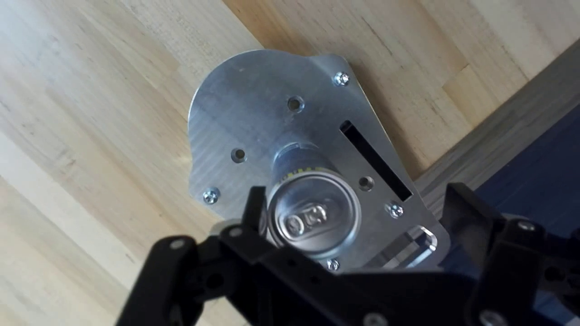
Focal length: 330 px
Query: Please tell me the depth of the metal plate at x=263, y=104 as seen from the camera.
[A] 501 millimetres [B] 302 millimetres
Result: B
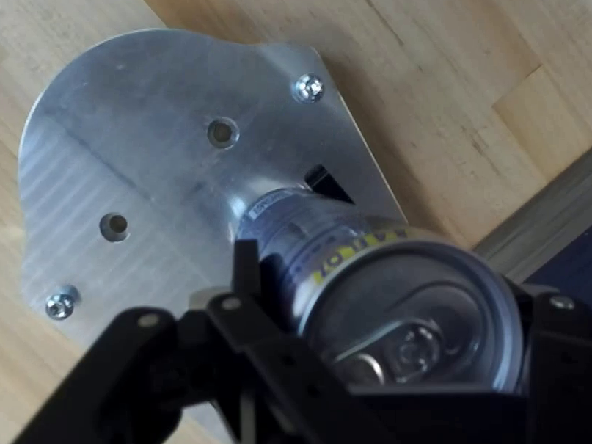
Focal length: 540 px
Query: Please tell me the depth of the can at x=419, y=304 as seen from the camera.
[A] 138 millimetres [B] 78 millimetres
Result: A
